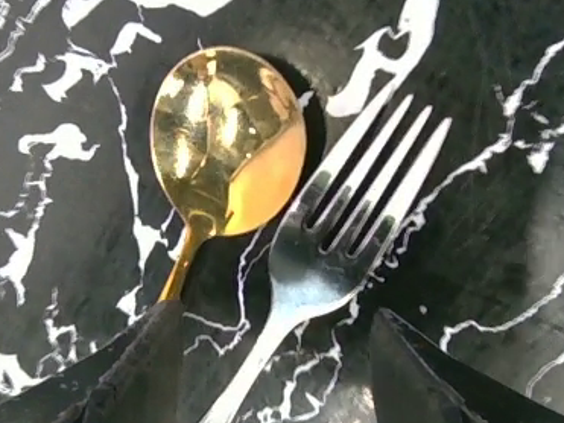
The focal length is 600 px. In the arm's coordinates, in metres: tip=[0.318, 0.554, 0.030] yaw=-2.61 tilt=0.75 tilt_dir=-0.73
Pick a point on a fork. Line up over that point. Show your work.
Fork: at (329, 242)
Spot straight below the gripper: (274, 317)
Gap right in the image: about 0.014 m
Gap up in the image: about 0.021 m
Image right, in the arm's axes = (cos(yaw), sin(yaw)) = (cos(-2.61), sin(-2.61)) = (-0.862, -0.507)
Image up, in the arm's axes = (-sin(yaw), cos(yaw)) = (0.507, -0.862)
Move = gap right * image right + gap up * image up = 0.014 * (-0.862, -0.507) + 0.021 * (0.507, -0.862) = (-0.001, -0.025) m
New position = tip + move = (0.318, 0.554) + (-0.001, -0.025) = (0.317, 0.529) m
Length of the move = sqrt((-0.001)^2 + (-0.025)^2) = 0.025 m
Lined up already (within 0.02 m)? 0.025 >= 0.02, so no
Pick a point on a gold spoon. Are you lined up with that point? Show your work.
Gold spoon: at (228, 143)
Spot straight below the gripper: (274, 317)
Gap right in the image: about -0.006 m
Gap up in the image: about 0.044 m
Image right, in the arm's axes = (cos(yaw), sin(yaw)) = (cos(-2.61), sin(-2.61)) = (-0.862, -0.507)
Image up, in the arm's axes = (-sin(yaw), cos(yaw)) = (0.507, -0.862)
Move = gap right * image right + gap up * image up = -0.006 * (-0.862, -0.507) + 0.044 * (0.507, -0.862) = (0.027, -0.035) m
New position = tip + move = (0.318, 0.554) + (0.027, -0.035) = (0.345, 0.519) m
Length of the move = sqrt(0.027^2 + (-0.035)^2) = 0.044 m
Lined up (within 0.02 m)? 0.044 >= 0.02, so no
